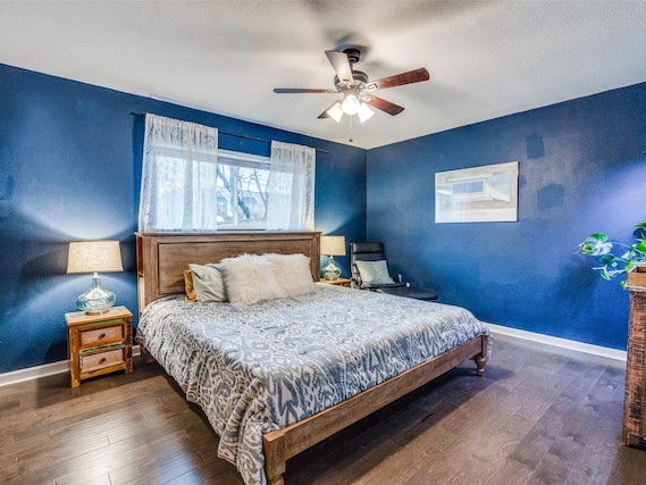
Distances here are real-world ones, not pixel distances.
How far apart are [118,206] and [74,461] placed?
86.9 inches

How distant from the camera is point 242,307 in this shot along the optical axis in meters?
2.80

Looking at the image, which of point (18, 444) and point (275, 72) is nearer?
point (18, 444)

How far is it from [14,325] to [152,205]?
1.48m

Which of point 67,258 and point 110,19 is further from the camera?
point 67,258

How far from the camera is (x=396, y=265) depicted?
5.05m

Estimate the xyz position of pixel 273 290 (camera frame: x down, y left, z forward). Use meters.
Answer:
(0.46, 0.48, 3.11)

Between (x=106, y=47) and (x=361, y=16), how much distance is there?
1.92 metres

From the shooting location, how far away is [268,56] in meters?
2.52

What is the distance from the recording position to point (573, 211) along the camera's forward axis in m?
3.25

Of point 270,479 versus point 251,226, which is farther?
point 251,226

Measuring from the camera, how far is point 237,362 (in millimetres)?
1671

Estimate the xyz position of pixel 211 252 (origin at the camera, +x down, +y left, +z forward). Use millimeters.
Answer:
(111, 1199, 3493)

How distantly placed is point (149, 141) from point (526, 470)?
3.96m

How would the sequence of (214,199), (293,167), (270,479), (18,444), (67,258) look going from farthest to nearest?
(293,167), (214,199), (67,258), (18,444), (270,479)

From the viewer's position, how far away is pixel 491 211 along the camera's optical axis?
3902 millimetres

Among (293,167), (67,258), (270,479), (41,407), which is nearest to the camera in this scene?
(270,479)

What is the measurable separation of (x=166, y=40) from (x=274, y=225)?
2309 mm

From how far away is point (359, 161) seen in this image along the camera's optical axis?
5.42 m

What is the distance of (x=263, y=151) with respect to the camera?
4170mm

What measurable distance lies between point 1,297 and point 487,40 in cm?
431

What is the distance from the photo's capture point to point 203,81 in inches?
118

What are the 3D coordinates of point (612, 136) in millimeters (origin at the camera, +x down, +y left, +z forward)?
(-1032, -2834, 2996)
